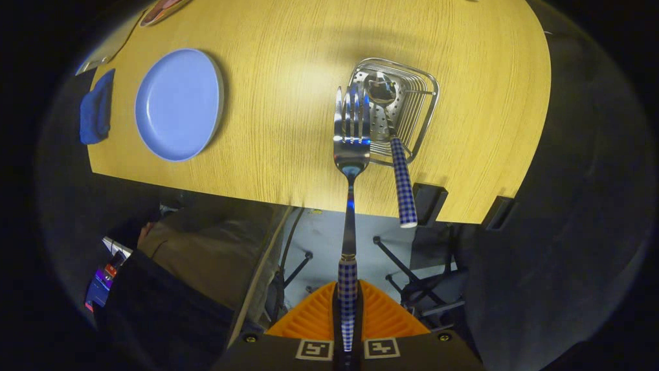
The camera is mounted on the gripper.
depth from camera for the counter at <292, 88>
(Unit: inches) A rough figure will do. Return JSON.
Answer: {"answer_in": 10}
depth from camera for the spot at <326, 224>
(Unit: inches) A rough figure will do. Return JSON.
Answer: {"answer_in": 49}
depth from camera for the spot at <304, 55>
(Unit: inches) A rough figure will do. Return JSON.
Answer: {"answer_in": 9}
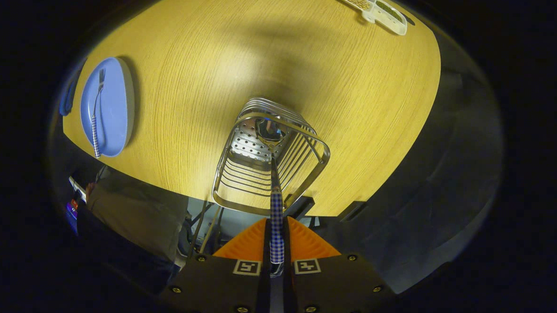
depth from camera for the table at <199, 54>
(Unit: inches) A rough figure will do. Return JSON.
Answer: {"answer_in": 5}
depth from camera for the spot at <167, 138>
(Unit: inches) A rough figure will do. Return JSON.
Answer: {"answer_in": 8}
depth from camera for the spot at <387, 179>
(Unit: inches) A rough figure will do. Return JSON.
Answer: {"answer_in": 12}
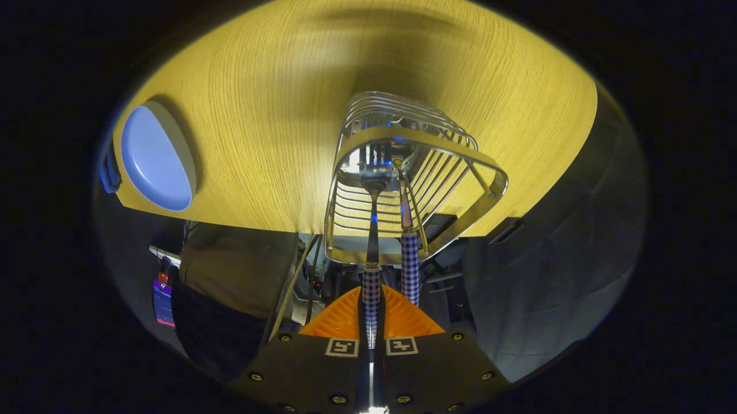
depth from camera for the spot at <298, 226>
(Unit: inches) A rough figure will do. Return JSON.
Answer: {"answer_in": 12}
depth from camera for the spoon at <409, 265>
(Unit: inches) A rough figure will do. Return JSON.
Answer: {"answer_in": 5}
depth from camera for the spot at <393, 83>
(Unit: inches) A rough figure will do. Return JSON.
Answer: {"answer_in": 5}
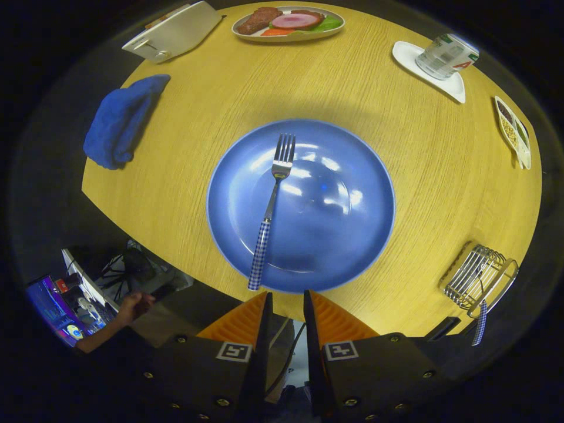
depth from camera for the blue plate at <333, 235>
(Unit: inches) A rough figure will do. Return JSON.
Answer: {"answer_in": 8}
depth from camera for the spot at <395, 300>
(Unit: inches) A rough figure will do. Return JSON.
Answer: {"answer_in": 8}
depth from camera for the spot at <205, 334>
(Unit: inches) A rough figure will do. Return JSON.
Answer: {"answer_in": 3}
